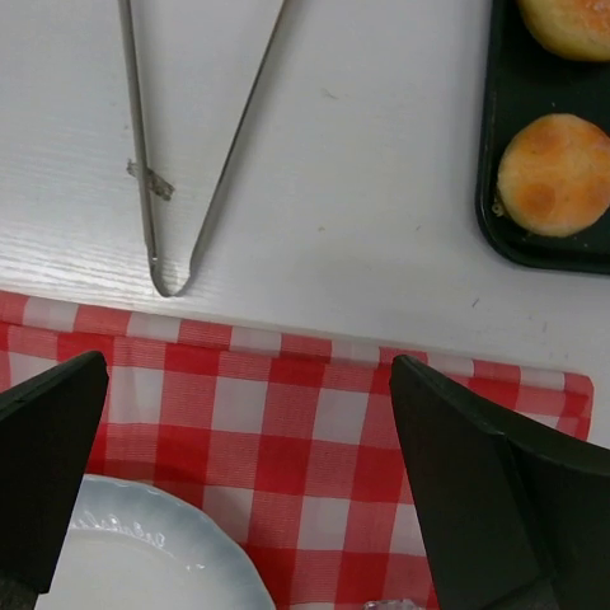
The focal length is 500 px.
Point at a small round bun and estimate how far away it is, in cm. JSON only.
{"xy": [561, 165], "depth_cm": 26.4}
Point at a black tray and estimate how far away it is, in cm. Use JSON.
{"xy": [531, 83], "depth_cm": 30.1}
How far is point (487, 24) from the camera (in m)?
0.30
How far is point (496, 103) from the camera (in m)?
0.29
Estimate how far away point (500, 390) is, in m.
0.29
